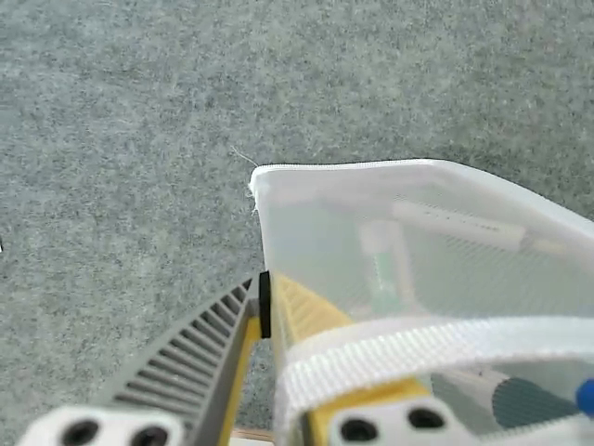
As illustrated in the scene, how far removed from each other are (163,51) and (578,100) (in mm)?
289

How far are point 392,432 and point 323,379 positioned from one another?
18mm

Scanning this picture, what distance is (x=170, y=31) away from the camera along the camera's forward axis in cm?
27.7

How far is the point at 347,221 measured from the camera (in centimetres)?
25.5

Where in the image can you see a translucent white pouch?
[418, 242]

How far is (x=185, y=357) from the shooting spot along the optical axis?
0.092m

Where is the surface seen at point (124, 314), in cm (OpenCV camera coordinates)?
(-10.4, 6.2, 27.2)

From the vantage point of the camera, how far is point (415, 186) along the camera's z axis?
264mm

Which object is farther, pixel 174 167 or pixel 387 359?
pixel 174 167

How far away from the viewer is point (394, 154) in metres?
0.288

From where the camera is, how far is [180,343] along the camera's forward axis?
0.317ft

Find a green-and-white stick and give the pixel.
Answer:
(380,269)

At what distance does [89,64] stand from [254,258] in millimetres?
164

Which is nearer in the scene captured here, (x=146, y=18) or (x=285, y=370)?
(x=285, y=370)

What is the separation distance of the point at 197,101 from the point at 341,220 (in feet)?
0.402

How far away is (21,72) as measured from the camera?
0.884 feet

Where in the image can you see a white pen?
(459,224)

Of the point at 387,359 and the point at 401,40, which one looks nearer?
the point at 387,359

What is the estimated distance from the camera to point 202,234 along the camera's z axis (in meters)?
0.277

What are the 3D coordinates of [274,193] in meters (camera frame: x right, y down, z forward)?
(-0.008, -0.015, 0.262)
